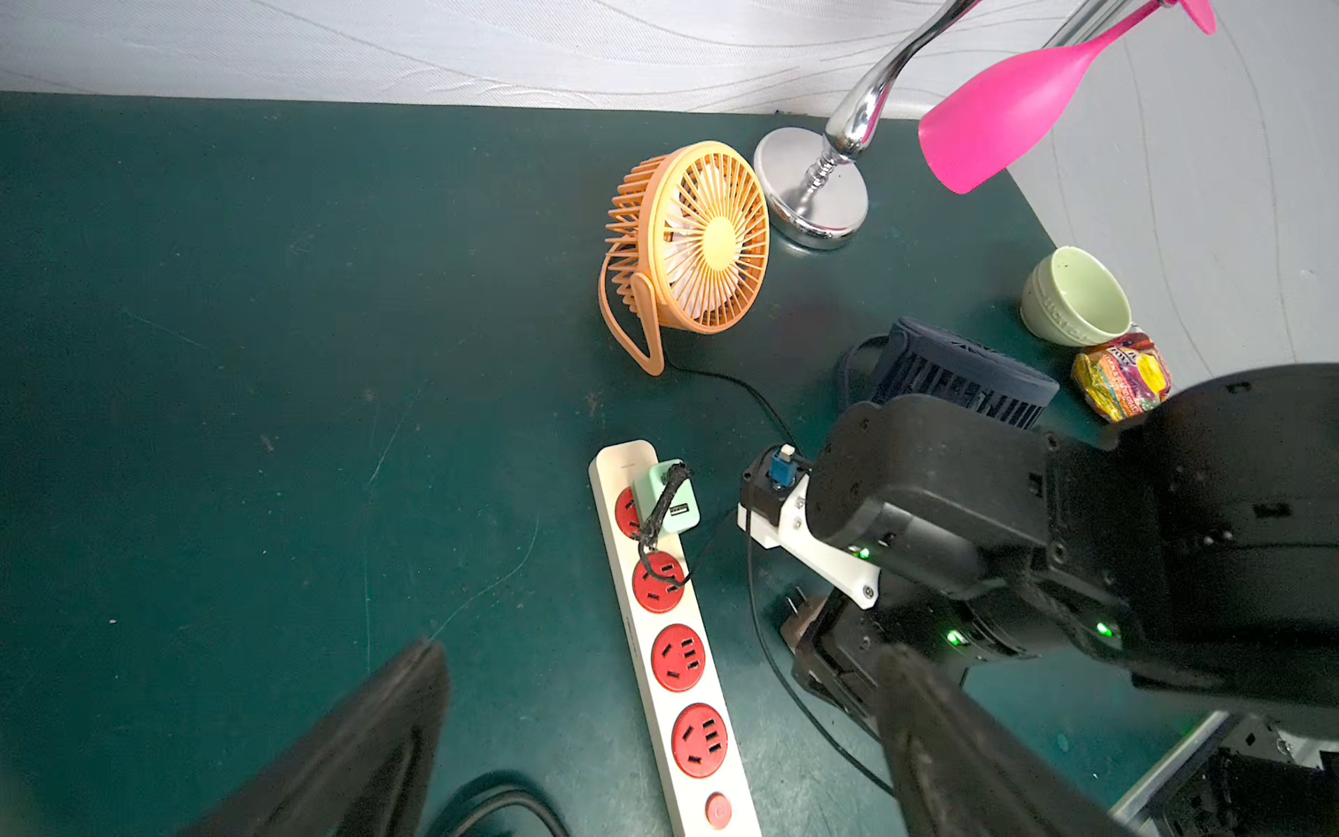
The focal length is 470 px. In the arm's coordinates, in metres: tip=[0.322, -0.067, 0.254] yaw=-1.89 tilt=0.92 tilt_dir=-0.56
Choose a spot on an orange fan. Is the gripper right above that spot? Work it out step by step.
Orange fan: pixel (696, 238)
Going straight down, the gripper lands at: (554, 642)
Gap right in the image ≈ 0.071 m
Gap up in the image ≈ 0.246 m
Image right, in the arm's axes = (cos(yaw), sin(yaw)) = (cos(-1.89), sin(-1.89)) = (-0.314, -0.949)
Image up, in the arm's axes = (-sin(yaw), cos(yaw)) = (0.949, -0.314)
Move = gap right × image right + gap up × image up = 0.071 × (-0.314, -0.949) + 0.246 × (0.949, -0.314) = (0.211, -0.145) m
Target = tip + move = (0.322, -0.067) + (0.211, -0.145) = (0.533, -0.212) m
Distance to move = √(0.211² + (-0.145)²) = 0.256 m
Lined up (within 0.02 m)? 0.256 ≥ 0.02, so no
